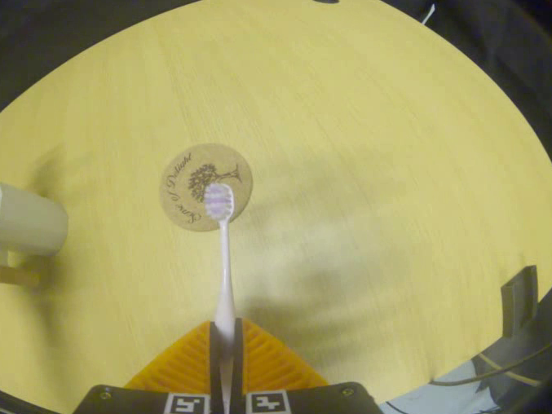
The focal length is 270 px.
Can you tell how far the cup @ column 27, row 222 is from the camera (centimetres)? 20.4 centimetres.
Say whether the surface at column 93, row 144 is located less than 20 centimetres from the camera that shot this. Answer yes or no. No.
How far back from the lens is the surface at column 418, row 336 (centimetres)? 20.4 centimetres.
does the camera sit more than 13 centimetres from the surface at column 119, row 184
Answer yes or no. Yes.
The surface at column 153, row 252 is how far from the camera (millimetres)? 249 millimetres.
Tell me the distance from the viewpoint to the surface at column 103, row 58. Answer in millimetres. 388 millimetres.
